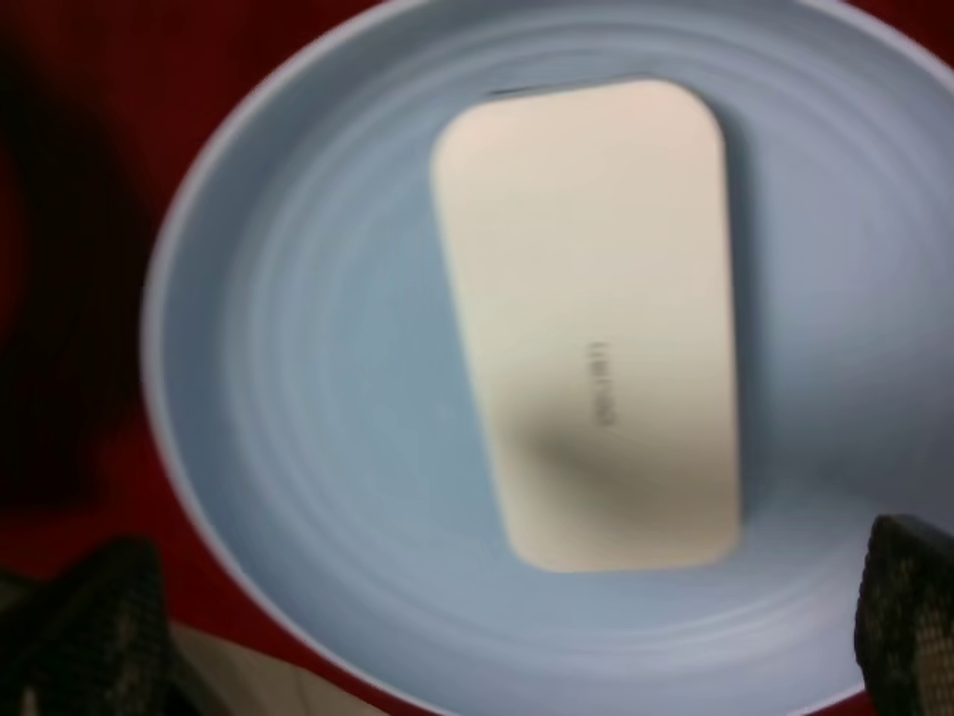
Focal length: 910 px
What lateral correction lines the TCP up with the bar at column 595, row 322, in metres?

0.027 m right.

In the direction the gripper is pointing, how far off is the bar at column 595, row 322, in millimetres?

94 mm.

